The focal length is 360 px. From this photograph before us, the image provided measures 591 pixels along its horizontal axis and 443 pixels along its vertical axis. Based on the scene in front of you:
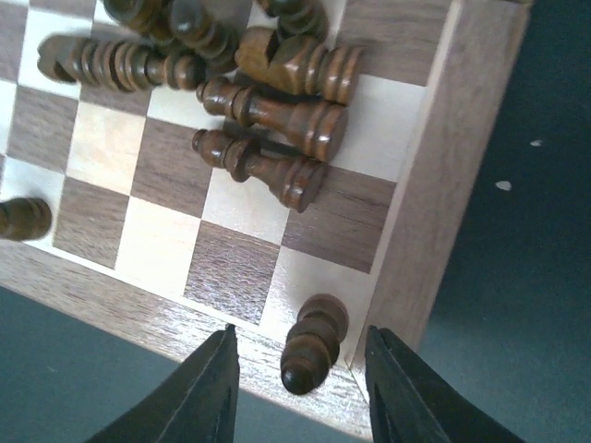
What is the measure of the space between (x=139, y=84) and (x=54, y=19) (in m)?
0.056

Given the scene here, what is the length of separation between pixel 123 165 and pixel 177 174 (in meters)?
0.023

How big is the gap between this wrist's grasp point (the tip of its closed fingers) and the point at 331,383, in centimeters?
3.6

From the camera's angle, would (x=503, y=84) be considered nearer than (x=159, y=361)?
Yes

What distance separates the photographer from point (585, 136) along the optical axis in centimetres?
12.1

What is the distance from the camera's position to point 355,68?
0.324ft

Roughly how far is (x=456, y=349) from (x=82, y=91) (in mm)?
173

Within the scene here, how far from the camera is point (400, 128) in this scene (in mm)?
111

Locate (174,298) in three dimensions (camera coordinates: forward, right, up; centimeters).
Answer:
(13.4, -4.4, -2.8)

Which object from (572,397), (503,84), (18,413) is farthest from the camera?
(18,413)

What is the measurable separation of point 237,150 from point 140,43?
0.060 metres

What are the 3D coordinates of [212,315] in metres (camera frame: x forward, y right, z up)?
(0.131, -0.029, -0.034)

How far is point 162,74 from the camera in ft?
0.382

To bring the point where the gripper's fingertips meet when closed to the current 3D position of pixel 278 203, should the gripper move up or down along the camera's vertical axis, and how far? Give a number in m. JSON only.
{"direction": "up", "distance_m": 0.040}

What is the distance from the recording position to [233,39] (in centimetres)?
11.3

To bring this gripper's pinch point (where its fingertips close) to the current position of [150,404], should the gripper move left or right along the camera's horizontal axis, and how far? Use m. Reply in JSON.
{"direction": "left", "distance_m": 0.025}

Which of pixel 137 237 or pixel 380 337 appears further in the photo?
pixel 137 237

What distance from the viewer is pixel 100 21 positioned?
0.436ft

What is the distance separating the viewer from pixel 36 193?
14.6 cm

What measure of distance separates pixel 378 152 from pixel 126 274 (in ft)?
0.337

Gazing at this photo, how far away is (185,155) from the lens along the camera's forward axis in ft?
0.423

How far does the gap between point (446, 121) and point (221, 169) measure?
2.92 inches

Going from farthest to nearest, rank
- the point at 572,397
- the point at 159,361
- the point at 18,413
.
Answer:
the point at 18,413 → the point at 159,361 → the point at 572,397

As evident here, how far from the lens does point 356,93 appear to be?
11.3cm

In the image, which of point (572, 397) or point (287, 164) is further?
point (572, 397)

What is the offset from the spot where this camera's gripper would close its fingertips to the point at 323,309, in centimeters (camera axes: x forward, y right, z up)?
(1.9, 0.7, 0.6)

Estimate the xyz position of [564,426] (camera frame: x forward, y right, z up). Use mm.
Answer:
(129, 98, -73)
